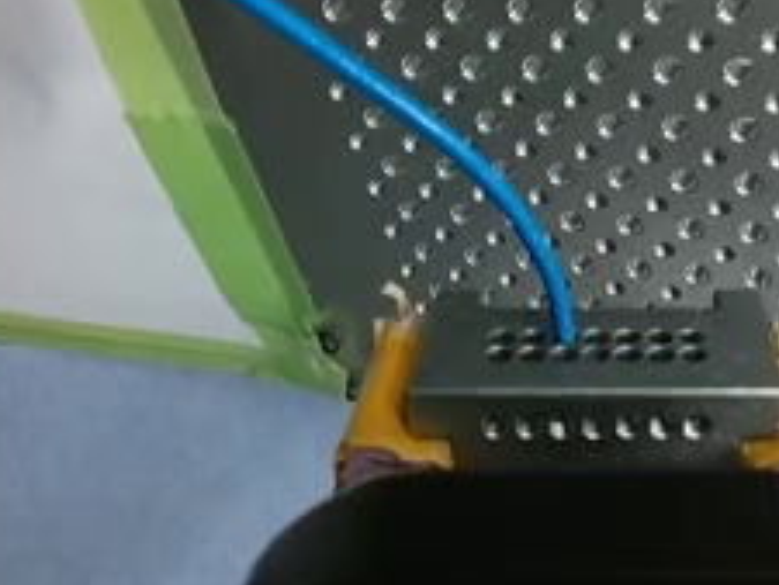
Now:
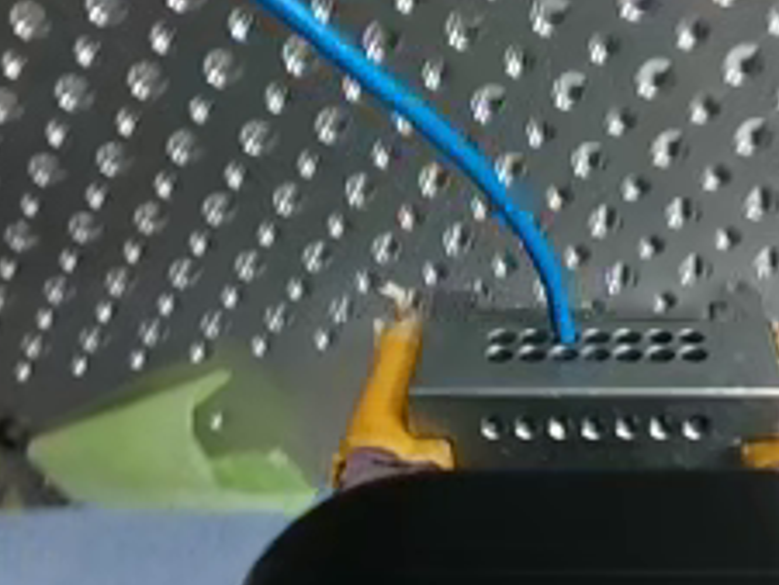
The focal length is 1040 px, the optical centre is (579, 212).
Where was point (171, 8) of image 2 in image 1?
[654, 77]
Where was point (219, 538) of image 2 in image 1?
hidden
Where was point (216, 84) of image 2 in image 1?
[667, 136]
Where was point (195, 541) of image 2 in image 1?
hidden
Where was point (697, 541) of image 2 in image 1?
on the gripper
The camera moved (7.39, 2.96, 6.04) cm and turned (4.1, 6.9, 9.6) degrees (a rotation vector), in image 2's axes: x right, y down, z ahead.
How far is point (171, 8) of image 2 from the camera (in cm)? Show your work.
In image 1: (654, 77)
Lens distortion: small
With the camera's turn undone = (654, 77) rotated by (-4.1, -6.9, -9.6) degrees = (512, 152)
Shift in x = 512 − 171 = 341 px
Pixels from centre = 512 − 579 = -67 px
Depth = (focal length × move right − pixels from centre × move ahead) / shift = (1040 × 7.39 − (-67) × 6.04) / 341 = (7685.6 − (-404.68)) / 341 = 8090.28 / 341 = 23.7 cm
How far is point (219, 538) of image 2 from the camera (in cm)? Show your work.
In image 1: hidden, so can't triangulate
Depth by eye ≈ 37.9 cm
